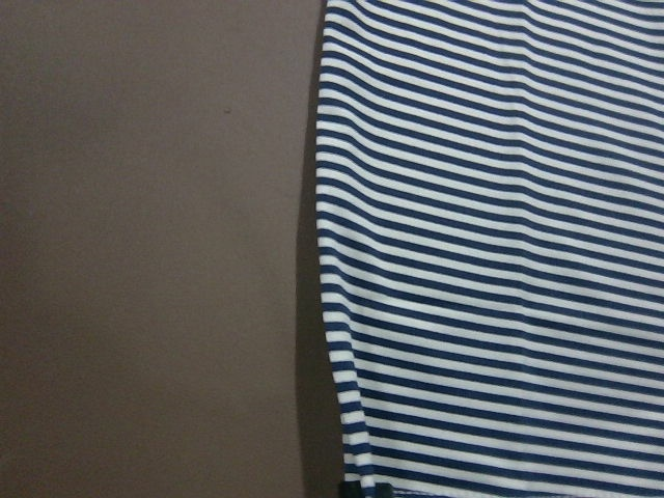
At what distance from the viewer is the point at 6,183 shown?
6.43 inches

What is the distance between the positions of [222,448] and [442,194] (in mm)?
125

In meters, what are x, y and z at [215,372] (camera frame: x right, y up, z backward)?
(-0.040, -0.042, -0.166)

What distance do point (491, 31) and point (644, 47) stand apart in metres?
0.081

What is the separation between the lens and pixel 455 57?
207 mm

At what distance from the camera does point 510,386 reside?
18.4 cm

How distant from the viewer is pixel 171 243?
0.170 meters

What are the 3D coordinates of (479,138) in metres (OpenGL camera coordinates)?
(0.062, 0.047, -0.202)

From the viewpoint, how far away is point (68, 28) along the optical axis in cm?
17.4

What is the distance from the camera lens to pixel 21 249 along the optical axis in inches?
6.35

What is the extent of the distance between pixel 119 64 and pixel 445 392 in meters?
0.169

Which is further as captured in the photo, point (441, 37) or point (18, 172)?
point (441, 37)

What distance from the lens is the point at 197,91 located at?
178 mm

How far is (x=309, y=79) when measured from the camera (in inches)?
7.34

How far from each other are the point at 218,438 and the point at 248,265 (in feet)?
0.197

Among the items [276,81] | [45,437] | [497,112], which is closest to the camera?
[45,437]

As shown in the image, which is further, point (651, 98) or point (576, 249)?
point (651, 98)

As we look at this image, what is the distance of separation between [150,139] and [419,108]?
106 millimetres

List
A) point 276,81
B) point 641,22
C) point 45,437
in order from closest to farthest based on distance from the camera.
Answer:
point 45,437
point 276,81
point 641,22

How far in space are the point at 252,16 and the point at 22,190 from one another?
0.105m

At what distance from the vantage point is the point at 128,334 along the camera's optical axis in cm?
16.3

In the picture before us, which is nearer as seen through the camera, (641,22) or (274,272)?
(274,272)

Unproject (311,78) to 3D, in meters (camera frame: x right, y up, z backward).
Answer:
(-0.008, 0.067, -0.187)
